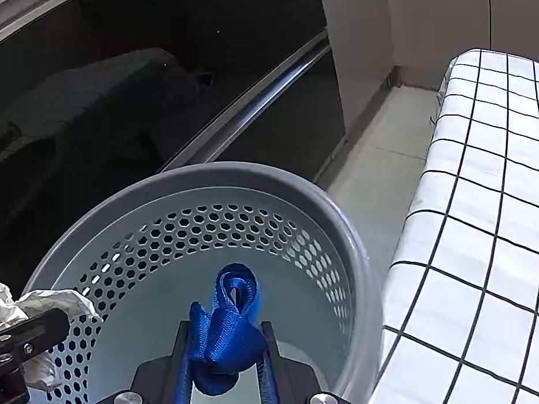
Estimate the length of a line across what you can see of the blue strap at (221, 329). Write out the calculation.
Real size ≈ 2.1 cm
Endpoints: (190, 333), (255, 326)
Size in pixels = √((255 − 190)² + (333 − 326)²) = 65 px
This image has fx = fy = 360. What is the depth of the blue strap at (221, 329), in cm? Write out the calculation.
Depth = focal length × real size / size in pixels = 360 × 2.1 / 65 = 11.6 cm
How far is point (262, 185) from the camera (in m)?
0.263
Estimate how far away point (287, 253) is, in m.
0.301
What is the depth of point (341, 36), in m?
0.693
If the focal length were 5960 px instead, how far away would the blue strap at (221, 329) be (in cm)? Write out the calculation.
Depth = focal length × real size / size in pixels = 5960 × 2.1 / 65 = 192.6 cm
